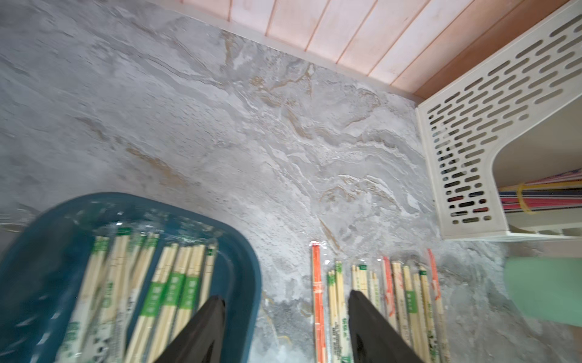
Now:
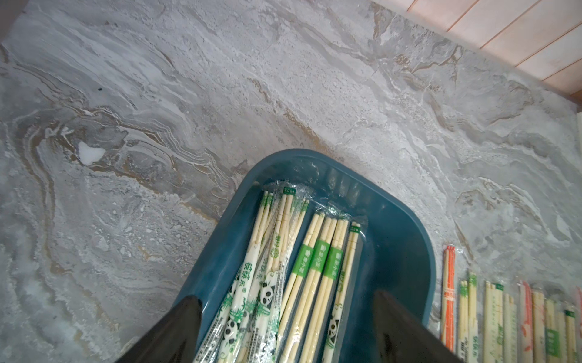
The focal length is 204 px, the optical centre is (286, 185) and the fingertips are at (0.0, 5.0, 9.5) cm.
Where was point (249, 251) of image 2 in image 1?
[77, 308]
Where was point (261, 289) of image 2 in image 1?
[94, 345]
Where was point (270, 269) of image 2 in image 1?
[102, 321]
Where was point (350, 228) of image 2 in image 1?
[206, 252]
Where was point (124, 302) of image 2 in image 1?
out of view
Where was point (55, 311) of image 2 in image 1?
out of view
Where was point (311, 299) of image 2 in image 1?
[164, 338]
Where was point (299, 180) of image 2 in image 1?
[137, 217]
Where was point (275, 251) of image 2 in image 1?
[108, 300]
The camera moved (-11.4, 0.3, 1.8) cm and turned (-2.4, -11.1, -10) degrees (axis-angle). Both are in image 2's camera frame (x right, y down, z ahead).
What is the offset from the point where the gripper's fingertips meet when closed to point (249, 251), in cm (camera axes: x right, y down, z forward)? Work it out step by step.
Match in image 1: (77, 308)
Lens distortion: small
Without the rotation = (77, 308) rotated by (2.4, 11.1, 10) degrees = (135, 250)
Parallax in x = 135 − 249 = -114 px
Pixels from centre = 135 − 286 = -151 px
Depth = (focal length × move right − pixels from centre × move ahead) / parallax = (204 × (-11.4) − (-151) × 1.8) / (-114) = (-2325.6 − (-271.8)) / (-114) = -2053.8 / (-114) = 18.0 cm
Right of the camera ≈ -3.2 cm
Down from the camera ≈ 5.5 cm
From the fingertips = (right, down, depth) − fingertips = (-3.2, 5.5, 18.0) − (0.0, 5.0, 9.5) = (-3.2, 0.5, 8.5) cm
If I closed now, would that point be between the fingertips? no
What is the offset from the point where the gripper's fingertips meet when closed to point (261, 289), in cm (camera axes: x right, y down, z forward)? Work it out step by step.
Match in image 1: (94, 345)
Lens distortion: small
Without the rotation = (94, 345) rotated by (2.4, 11.1, 10) degrees = (142, 284)
Parallax in x = 142 − 261 = -119 px
Pixels from centre = 142 − 286 = -144 px
Depth = (focal length × move right − pixels from centre × move ahead) / parallax = (204 × (-11.4) − (-144) × 1.8) / (-119) = (-2325.6 − (-259.2)) / (-119) = -2066.4 / (-119) = 17.4 cm
Right of the camera ≈ -2.1 cm
Down from the camera ≈ 8.3 cm
From the fingertips = (right, down, depth) − fingertips = (-2.1, 8.3, 17.4) − (0.0, 5.0, 9.5) = (-2.1, 3.3, 7.9) cm
If I closed now, would that point be between the fingertips? no
